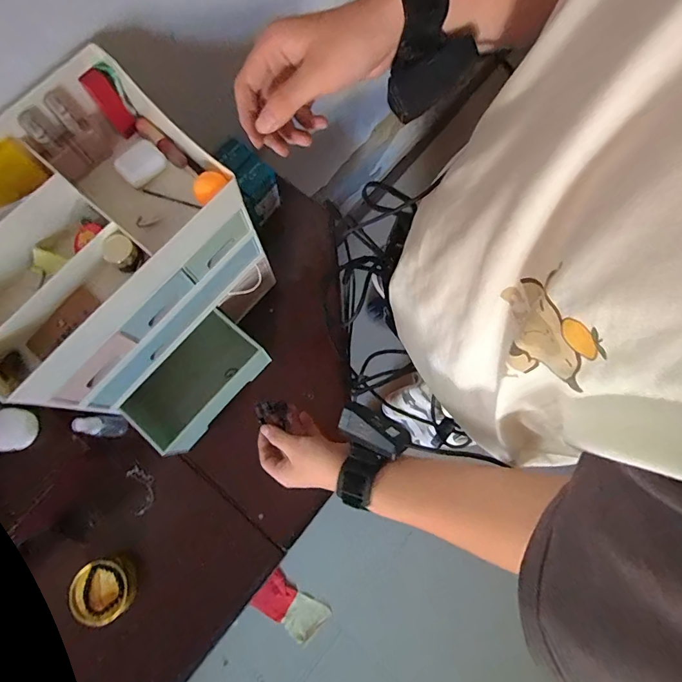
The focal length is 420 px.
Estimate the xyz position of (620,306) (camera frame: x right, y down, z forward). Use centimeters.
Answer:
(12.2, -1.5, 18.1)

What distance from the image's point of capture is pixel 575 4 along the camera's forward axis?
21.0 cm

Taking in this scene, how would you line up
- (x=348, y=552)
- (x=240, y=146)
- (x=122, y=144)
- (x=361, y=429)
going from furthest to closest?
(x=348, y=552) > (x=240, y=146) > (x=122, y=144) > (x=361, y=429)

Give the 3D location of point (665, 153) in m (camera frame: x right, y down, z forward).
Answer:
(0.122, -0.070, 0.157)

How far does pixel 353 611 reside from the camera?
136.2cm

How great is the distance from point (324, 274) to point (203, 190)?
0.329 metres

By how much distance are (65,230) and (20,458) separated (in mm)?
349

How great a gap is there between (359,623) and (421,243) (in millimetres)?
1380

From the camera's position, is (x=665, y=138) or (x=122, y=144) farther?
(x=122, y=144)

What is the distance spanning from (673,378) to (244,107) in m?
0.323

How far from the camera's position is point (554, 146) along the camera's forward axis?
0.213m

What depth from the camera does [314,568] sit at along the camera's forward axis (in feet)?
4.194

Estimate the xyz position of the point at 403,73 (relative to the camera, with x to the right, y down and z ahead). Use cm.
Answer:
(4.8, -20.7, 32.1)

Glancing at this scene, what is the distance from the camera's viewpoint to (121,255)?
1.448ft

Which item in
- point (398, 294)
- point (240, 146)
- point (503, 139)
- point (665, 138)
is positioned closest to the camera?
point (665, 138)

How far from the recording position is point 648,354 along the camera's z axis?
0.176 m

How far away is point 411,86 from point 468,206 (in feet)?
0.353

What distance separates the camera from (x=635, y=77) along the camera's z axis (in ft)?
0.553

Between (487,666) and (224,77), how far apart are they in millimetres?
1483

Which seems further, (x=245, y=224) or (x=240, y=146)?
(x=240, y=146)

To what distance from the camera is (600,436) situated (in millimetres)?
231

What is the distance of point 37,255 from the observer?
450 millimetres

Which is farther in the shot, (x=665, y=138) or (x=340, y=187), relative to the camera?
(x=340, y=187)
